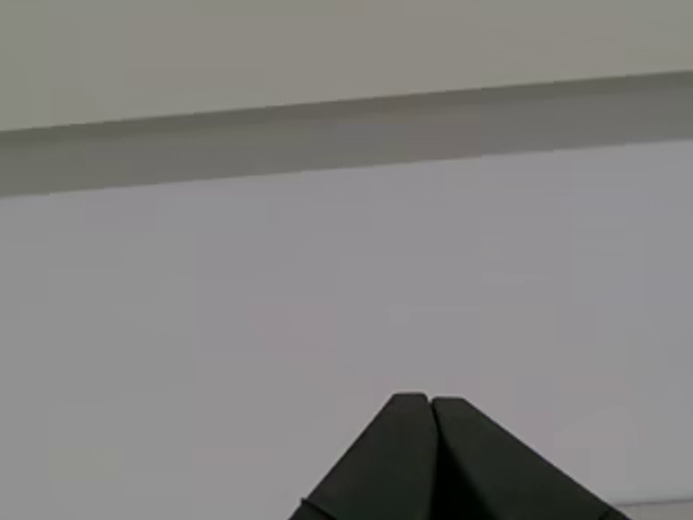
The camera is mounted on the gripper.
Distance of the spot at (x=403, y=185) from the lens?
roughly 51.2 centimetres

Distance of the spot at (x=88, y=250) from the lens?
roughly 52.8 centimetres

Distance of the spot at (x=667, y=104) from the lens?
roughly 49.2 centimetres

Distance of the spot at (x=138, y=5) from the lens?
roughly 44.8 centimetres

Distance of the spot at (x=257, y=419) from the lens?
roughly 56.8 centimetres

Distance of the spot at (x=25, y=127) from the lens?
roughly 47.4 centimetres

